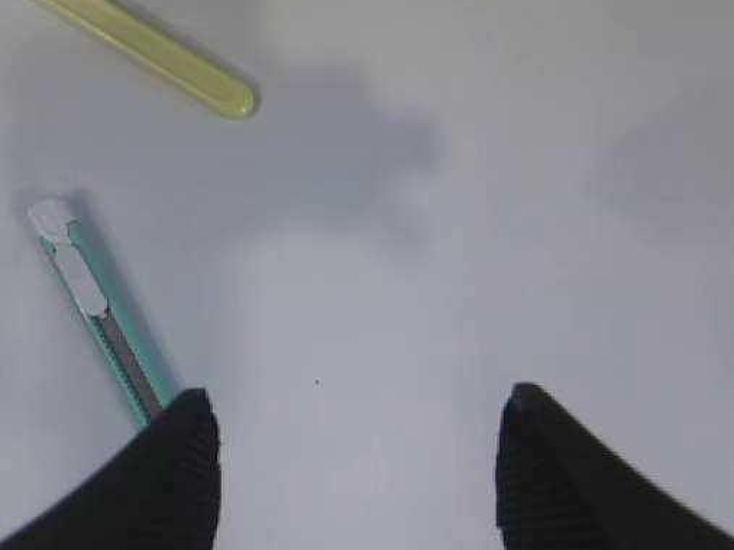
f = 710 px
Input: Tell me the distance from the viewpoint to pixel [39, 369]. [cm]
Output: 28.0 centimeters
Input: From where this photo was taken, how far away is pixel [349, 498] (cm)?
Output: 29.1 centimeters
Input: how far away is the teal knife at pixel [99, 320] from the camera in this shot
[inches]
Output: 10.7 inches
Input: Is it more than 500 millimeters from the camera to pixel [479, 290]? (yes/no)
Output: No
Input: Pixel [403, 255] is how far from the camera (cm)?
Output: 29.0 centimeters
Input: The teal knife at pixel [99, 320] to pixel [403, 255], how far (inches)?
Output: 4.8 inches
